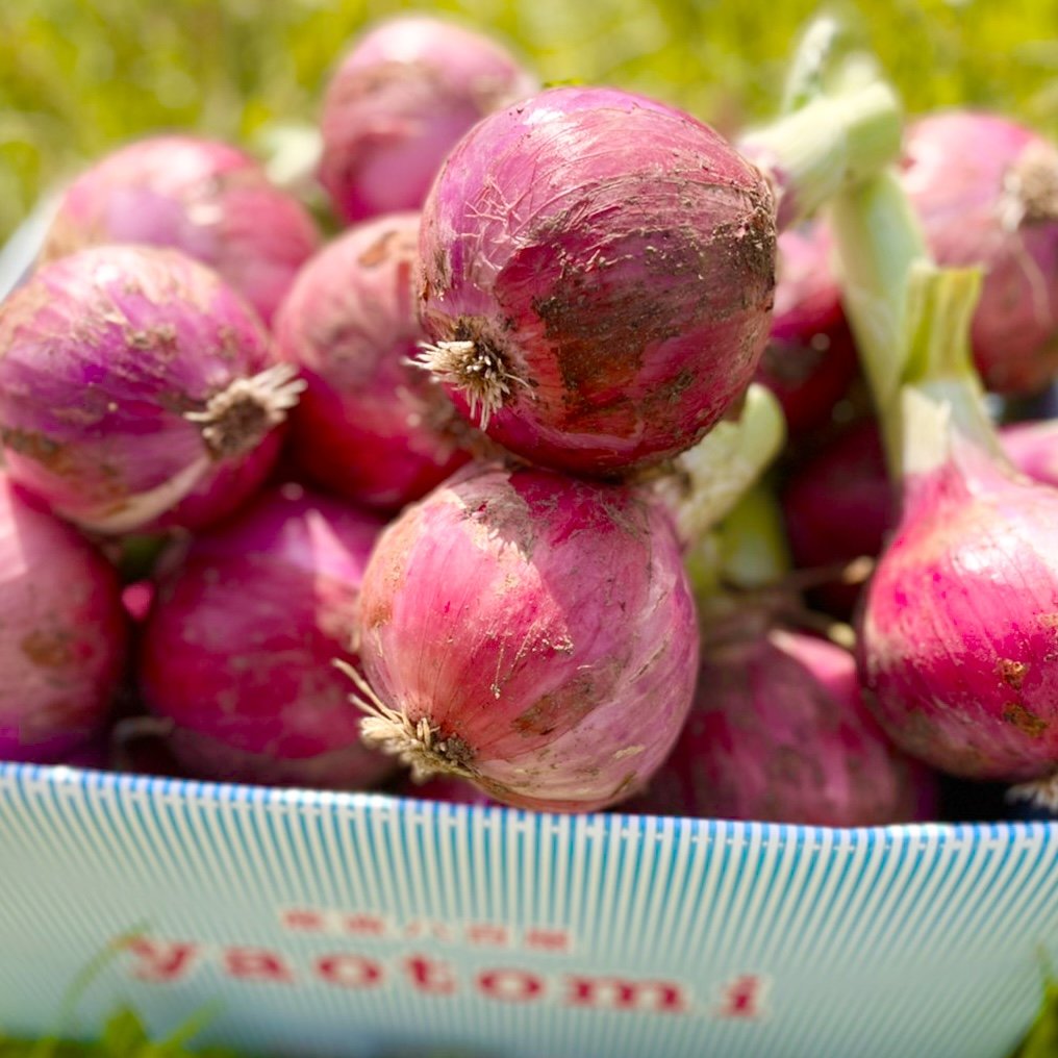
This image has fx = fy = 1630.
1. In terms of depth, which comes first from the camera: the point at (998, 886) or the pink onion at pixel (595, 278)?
the pink onion at pixel (595, 278)
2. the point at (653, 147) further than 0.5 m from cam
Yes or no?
no
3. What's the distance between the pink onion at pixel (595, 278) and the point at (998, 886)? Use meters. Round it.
0.19 m
